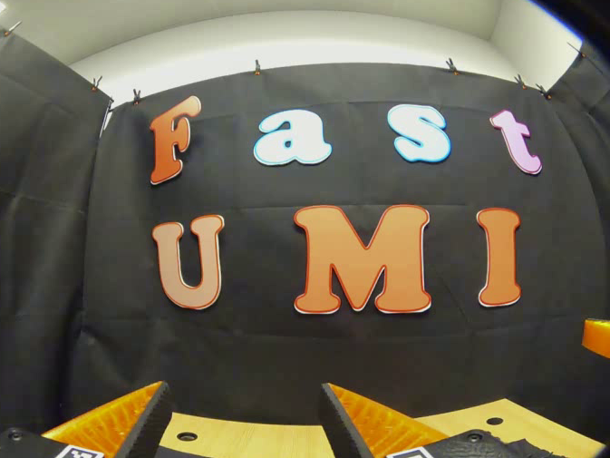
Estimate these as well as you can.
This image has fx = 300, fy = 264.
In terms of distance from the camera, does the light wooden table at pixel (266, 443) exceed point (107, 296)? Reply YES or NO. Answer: NO
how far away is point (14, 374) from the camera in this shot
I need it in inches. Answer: 16.5 inches
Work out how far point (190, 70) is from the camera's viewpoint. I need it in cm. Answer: 103.8 centimetres
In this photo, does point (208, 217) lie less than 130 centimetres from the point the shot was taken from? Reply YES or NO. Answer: YES
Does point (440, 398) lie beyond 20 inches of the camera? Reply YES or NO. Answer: YES
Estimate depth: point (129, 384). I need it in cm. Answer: 74.9 centimetres
